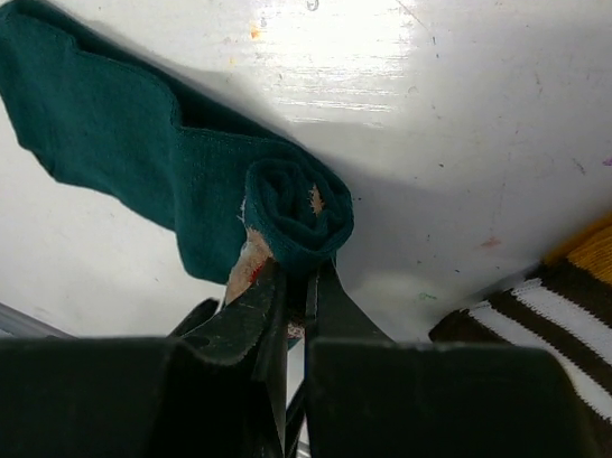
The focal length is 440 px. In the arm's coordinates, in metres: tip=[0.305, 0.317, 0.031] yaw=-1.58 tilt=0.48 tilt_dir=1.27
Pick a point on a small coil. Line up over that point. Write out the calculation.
Small coil: at (300, 205)
Spot straight below the gripper: (327, 224)
Error right in the picture ~ 0.000 m
Error up in the picture ~ 0.023 m
Picture right, in the arm's axes = (cos(yaw), sin(yaw)) = (cos(-1.58), sin(-1.58)) = (-0.009, -1.000)
Picture up, in the arm's axes = (-sin(yaw), cos(yaw)) = (1.000, -0.009)
Move = error right * picture right + error up * picture up = 0.000 * (-0.009, -1.000) + 0.023 * (1.000, -0.009) = (0.023, 0.000) m
New position = tip + move = (0.305, 0.317) + (0.023, 0.000) = (0.328, 0.317) m
Length of the move = sqrt(0.023**2 + 0.000**2) = 0.023 m
Already lined up (within 0.02 m)? 0.023 >= 0.02, so no
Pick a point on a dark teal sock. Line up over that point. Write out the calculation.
Dark teal sock: at (119, 129)
Spot straight below the gripper: (327, 224)
Error right in the picture ~ -0.084 m
Error up in the picture ~ 0.022 m
Picture right, in the arm's axes = (cos(yaw), sin(yaw)) = (cos(-1.58), sin(-1.58)) = (-0.009, -1.000)
Picture up, in the arm's axes = (-sin(yaw), cos(yaw)) = (1.000, -0.009)
Move = error right * picture right + error up * picture up = -0.084 * (-0.009, -1.000) + 0.022 * (1.000, -0.009) = (0.023, 0.084) m
New position = tip + move = (0.305, 0.317) + (0.023, 0.084) = (0.328, 0.401) m
Length of the move = sqrt(0.023**2 + 0.084**2) = 0.087 m
Already lined up (within 0.02 m)? 0.087 >= 0.02, so no
